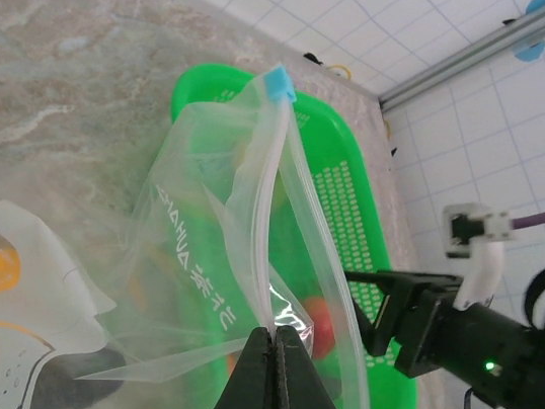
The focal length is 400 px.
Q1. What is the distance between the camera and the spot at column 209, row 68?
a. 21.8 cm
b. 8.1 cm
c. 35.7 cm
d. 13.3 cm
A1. c.

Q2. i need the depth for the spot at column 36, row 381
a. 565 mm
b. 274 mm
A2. b.

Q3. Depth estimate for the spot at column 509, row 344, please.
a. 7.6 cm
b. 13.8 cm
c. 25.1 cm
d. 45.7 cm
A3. c.

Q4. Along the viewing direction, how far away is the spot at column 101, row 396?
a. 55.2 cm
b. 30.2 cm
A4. b.

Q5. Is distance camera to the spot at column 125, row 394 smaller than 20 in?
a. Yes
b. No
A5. a.

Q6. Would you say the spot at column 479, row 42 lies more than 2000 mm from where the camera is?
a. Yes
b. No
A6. b.

